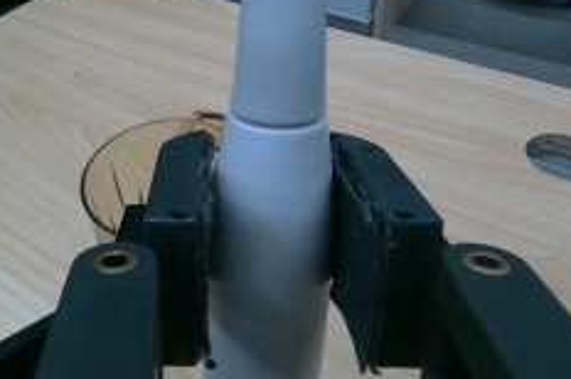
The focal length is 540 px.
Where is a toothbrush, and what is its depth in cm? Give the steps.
Position in the image: (279, 156)
Endpoints: (223, 140), (329, 146)
Apparent size = √((329 - 223)² + (146 - 140)²) = 106 px
Physical size ≈ 1.8 cm
Depth = focal length × physical size / apparent size = 540 × 1.8 / 106 = 9.2 cm
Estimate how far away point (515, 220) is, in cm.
32.5
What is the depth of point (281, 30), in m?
0.082
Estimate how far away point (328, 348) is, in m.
0.274
